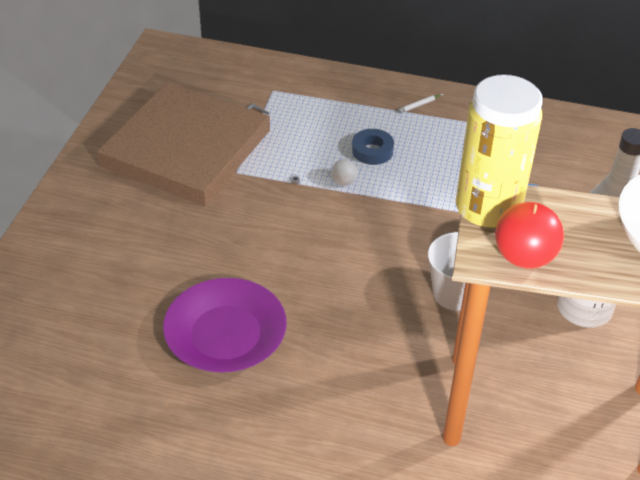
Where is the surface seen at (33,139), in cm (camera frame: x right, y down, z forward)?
(-78.1, -27.4, 287.6)

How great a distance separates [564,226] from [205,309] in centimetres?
52.4

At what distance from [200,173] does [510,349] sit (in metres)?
0.53

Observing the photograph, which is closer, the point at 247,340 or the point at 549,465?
the point at 549,465

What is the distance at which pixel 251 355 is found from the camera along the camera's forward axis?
1362 millimetres

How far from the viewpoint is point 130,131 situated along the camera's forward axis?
1.64m

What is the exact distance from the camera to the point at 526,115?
100.6cm

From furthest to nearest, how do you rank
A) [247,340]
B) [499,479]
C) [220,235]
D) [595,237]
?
[220,235], [247,340], [499,479], [595,237]

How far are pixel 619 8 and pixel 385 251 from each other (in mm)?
756

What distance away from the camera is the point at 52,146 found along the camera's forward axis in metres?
2.86

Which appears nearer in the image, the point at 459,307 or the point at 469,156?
the point at 469,156

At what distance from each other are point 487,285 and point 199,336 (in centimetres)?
46.8

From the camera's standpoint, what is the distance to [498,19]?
2010mm

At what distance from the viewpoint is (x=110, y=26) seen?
10.686ft

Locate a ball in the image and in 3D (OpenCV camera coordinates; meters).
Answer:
[344,172], at (0.037, -0.101, 1.575)

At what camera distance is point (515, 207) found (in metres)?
1.05

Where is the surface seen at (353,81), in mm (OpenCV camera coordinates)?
(57, -269, 1788)

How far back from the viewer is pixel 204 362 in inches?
53.07
